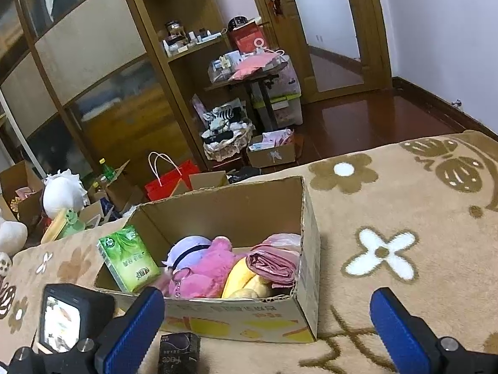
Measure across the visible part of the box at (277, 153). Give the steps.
True span ~ 23.8 cm
Edges: (249, 160), (295, 150)
Span in pixels = sqrt((295 - 249)**2 + (160 - 150)**2) = 47 px
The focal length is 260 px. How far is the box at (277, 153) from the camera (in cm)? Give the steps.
Distance = focal length * true span / span in pixels = 260 * 23.8 / 47 = 131.7 cm
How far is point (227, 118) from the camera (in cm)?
131.4
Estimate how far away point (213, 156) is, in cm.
129.7
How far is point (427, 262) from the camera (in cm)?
25.7
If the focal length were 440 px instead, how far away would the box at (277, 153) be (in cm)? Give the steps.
Distance = focal length * true span / span in pixels = 440 * 23.8 / 47 = 222.8 cm
